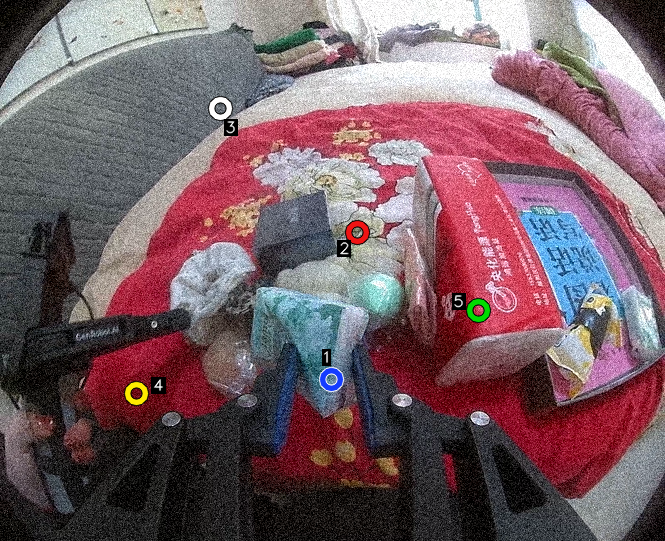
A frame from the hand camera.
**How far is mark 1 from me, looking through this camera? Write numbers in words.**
eleven centimetres

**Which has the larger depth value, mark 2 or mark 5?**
mark 2

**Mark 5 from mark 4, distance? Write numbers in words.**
thirty-four centimetres

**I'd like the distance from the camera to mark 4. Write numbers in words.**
twenty-two centimetres

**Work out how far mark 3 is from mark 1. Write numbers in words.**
one hundred twenty-seven centimetres

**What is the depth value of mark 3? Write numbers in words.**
ninety-one centimetres

